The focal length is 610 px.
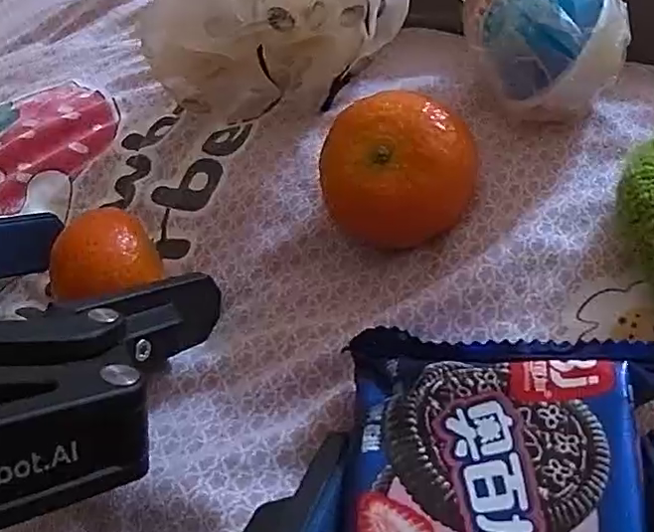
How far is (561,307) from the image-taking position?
132mm

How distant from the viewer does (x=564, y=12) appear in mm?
138

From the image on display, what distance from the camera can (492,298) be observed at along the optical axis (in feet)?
0.450

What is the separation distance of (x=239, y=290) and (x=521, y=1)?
0.349ft

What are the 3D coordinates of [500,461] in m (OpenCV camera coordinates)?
(0.028, 0.033, 0.095)

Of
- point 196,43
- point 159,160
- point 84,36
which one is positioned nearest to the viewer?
point 196,43

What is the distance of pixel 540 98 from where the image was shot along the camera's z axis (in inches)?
5.95

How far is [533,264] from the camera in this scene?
0.140 meters

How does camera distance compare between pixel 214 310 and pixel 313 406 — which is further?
pixel 214 310

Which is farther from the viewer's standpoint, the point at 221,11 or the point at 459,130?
the point at 221,11

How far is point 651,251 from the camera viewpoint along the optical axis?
11.6 cm

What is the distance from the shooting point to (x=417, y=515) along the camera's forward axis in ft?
0.306

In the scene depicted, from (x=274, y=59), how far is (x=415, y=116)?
5.8cm

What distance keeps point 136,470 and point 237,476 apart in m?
0.027

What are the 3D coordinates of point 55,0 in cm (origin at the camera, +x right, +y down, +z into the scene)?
(-20.8, -18.5, 38.1)

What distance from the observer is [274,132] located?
0.649 ft

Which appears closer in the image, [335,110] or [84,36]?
[335,110]

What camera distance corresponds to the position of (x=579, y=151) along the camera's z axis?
16.4 centimetres

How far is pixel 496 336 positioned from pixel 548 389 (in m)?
0.031

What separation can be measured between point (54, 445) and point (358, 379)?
61 millimetres

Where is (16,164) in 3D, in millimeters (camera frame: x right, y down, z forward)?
(-133, -41, 230)

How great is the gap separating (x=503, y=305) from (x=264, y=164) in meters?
0.090

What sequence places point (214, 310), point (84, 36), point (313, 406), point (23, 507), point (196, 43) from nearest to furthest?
1. point (23, 507)
2. point (313, 406)
3. point (214, 310)
4. point (196, 43)
5. point (84, 36)
